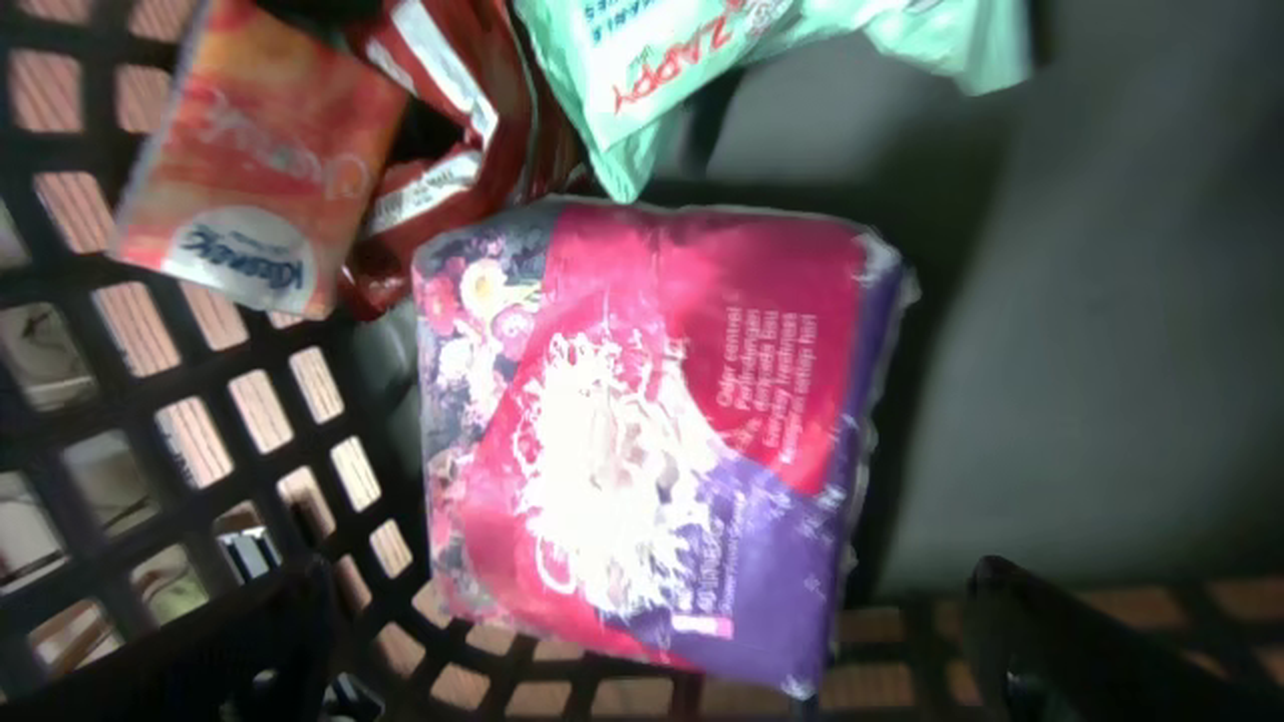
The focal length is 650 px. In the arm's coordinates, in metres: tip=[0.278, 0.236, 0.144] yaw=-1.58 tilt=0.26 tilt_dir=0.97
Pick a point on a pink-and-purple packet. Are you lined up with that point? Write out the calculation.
Pink-and-purple packet: pixel (657, 341)
Spot straight below the gripper: (700, 422)
Offset right in the picture ≈ -0.011 m
Offset up in the picture ≈ 0.018 m
Picture right, in the arm's axes = (cos(yaw), sin(yaw)) = (cos(-1.58), sin(-1.58)) = (-0.009, -1.000)
Picture up, in the arm's axes = (-sin(yaw), cos(yaw)) = (1.000, -0.009)
Move = offset right × picture right + offset up × picture up = -0.011 × (-0.009, -1.000) + 0.018 × (1.000, -0.009) = (0.018, 0.011) m
New position = tip + move = (0.278, 0.236) + (0.018, 0.011) = (0.296, 0.247) m
Distance to move = √(0.018² + 0.011²) = 0.021 m
Lined up (within 0.02 m)? 0.021 ≥ 0.02, so no
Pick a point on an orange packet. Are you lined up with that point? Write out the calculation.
Orange packet: pixel (261, 163)
Spot straight below the gripper: (700, 422)
Offset right in the picture ≈ -0.119 m
Offset up in the picture ≈ 0.057 m
Picture right, in the arm's axes = (cos(yaw), sin(yaw)) = (cos(-1.58), sin(-1.58)) = (-0.009, -1.000)
Picture up, in the arm's axes = (-sin(yaw), cos(yaw)) = (1.000, -0.009)
Move = offset right × picture right + offset up × picture up = -0.119 × (-0.009, -1.000) + 0.057 × (1.000, -0.009) = (0.058, 0.118) m
New position = tip + move = (0.278, 0.236) + (0.058, 0.118) = (0.336, 0.354) m
Distance to move = √(0.058² + 0.118²) = 0.131 m
Lined up (within 0.02 m)? 0.131 ≥ 0.02, so no
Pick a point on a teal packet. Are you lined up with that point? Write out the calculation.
Teal packet: pixel (630, 53)
Spot straight below the gripper: (700, 422)
Offset right in the picture ≈ -0.023 m
Offset up in the picture ≈ 0.083 m
Picture right, in the arm's axes = (cos(yaw), sin(yaw)) = (cos(-1.58), sin(-1.58)) = (-0.009, -1.000)
Picture up, in the arm's axes = (-sin(yaw), cos(yaw)) = (1.000, -0.009)
Move = offset right × picture right + offset up × picture up = -0.023 × (-0.009, -1.000) + 0.083 × (1.000, -0.009) = (0.083, 0.022) m
New position = tip + move = (0.278, 0.236) + (0.083, 0.022) = (0.361, 0.258) m
Distance to move = √(0.083² + 0.022²) = 0.086 m
Lined up (within 0.02 m)? 0.086 ≥ 0.02, so no
